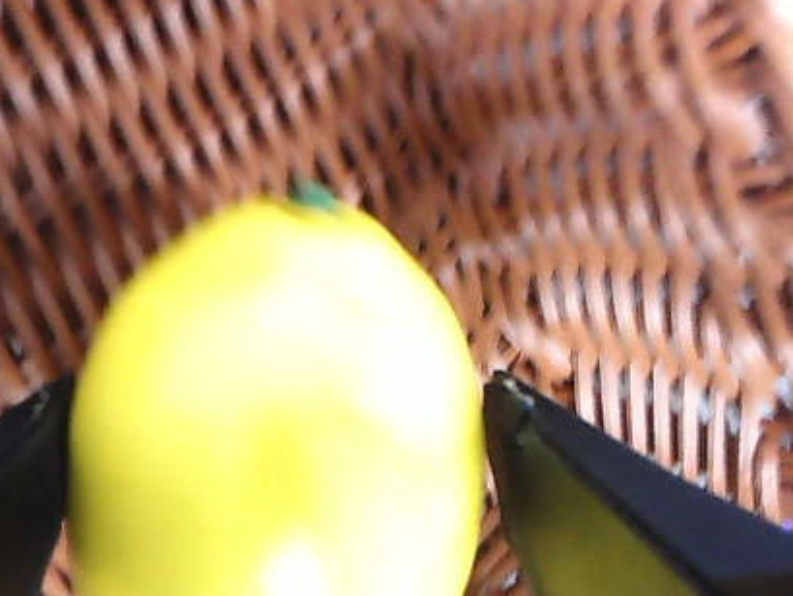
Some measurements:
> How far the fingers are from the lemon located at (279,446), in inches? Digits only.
1.1
